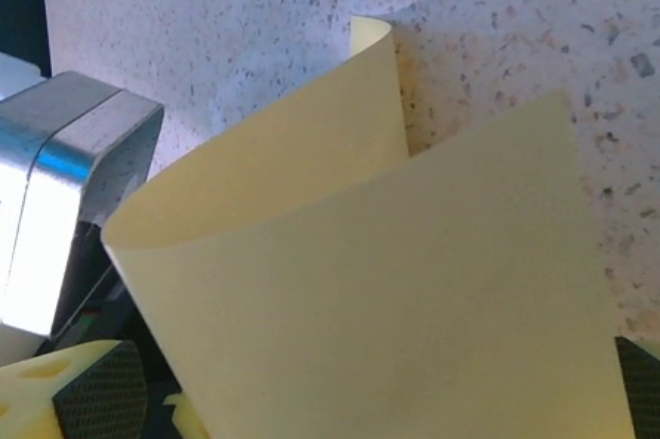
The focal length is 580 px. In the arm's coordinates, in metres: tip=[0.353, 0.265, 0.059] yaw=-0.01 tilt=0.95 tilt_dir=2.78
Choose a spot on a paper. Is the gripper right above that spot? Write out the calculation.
Paper: at (381, 324)
Going straight down, the gripper lands at: (563, 288)
Offset right in the image ≈ 0.022 m, ignoring height (the point only appears left of the landing spot because of the viewpoint)
Offset up in the image ≈ 0.021 m, ignoring height (the point only appears below the landing spot because of the viewpoint)
Image right, in the arm's axes = (cos(yaw), sin(yaw)) = (cos(-0.01), sin(-0.01)) = (1.000, -0.010)
Image up, in the arm's axes = (-sin(yaw), cos(yaw)) = (0.010, 1.000)
Move = offset right · image right + offset up · image up = 0.022 · (1.000, -0.010) + 0.021 · (0.010, 1.000) = (0.022, 0.021) m
New position = tip + move = (0.353, 0.265) + (0.022, 0.021) = (0.375, 0.286) m
Distance to move = √(0.022² + 0.021²) = 0.030 m
Lined up (within 0.02 m)? 0.030 ≥ 0.02, so no
